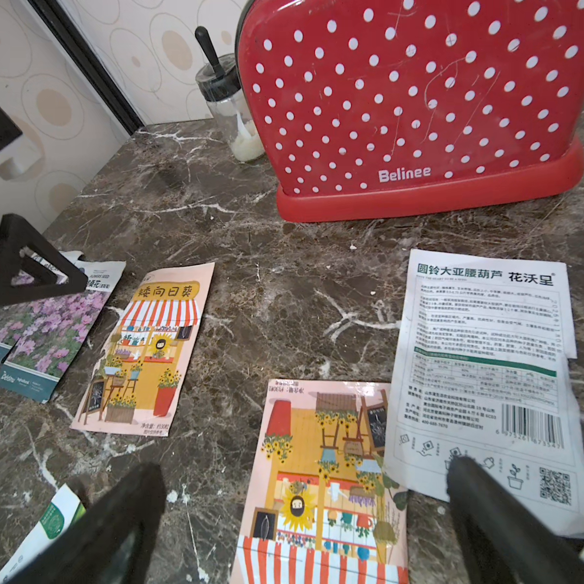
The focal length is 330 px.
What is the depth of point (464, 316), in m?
0.25
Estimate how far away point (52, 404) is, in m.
0.34
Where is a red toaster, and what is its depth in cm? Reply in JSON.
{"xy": [414, 104], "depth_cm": 23.6}
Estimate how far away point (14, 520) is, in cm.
28.3
